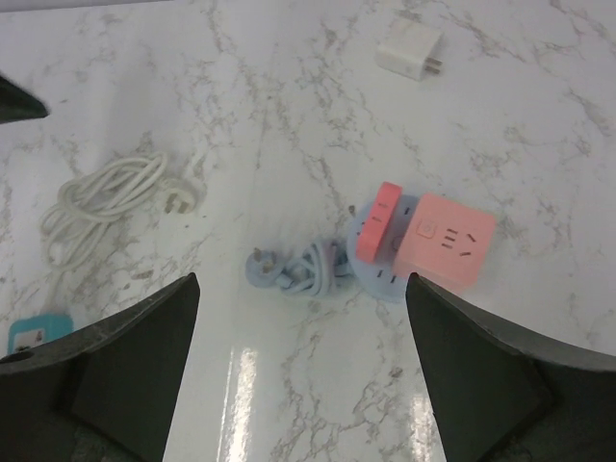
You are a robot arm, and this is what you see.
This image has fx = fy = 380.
Sweeping right in the camera image, does the gripper travel toward or away from the white adapter?
toward
Bucketing x into two bins where bin 0 is the right half, which does the white adapter fall in, column 0 or column 1?
column 0
If a portrait-mode effect kept the foreground crisp and blurred the background, which of the pink socket cube at (x=443, y=241) or the white adapter would end up sharper?
the pink socket cube
